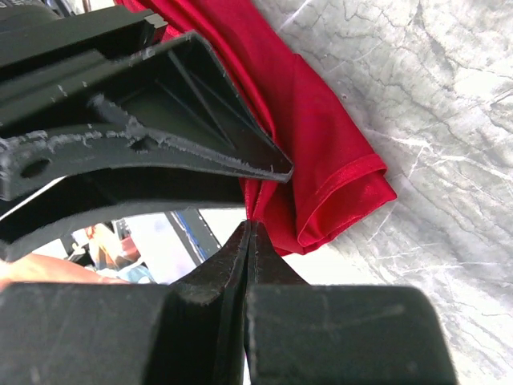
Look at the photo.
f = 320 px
> If we only count the gripper's forward direction, how far is the cloth seen at (337, 186) from the fingertips in inches?
0.5 inches.
> left/right distance from the fingertips to the cloth seen at (337, 186)
1: left 1.6 inches
2: right 1.6 inches
2: right 1.6 inches
